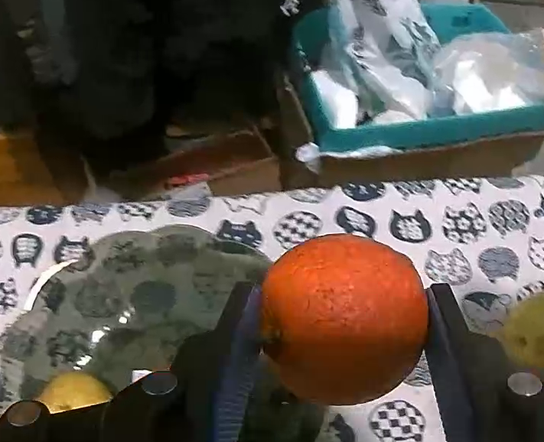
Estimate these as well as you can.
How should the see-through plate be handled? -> Hold it gently by the rim and keep it level, since it may be breakable.
Along the viewing direction, how far away is the point at column 360, row 15, in inches? -> The camera is 20.5 inches from the point at column 360, row 15.
Let me know the depth of the big orange @ column 346, row 320. Use inches. -> I'd estimate 4.0 inches.
Let me know the depth of the teal crate @ column 422, row 125. Use inches. -> It's about 20.5 inches away.
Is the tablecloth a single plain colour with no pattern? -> No, it is white with a dark printed pattern that includes cat faces.
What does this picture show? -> A dark gripper holds a round orange object above a patterned cloth, beside a clear plate with something yellow near it, with a teal container of plastic bags behind.
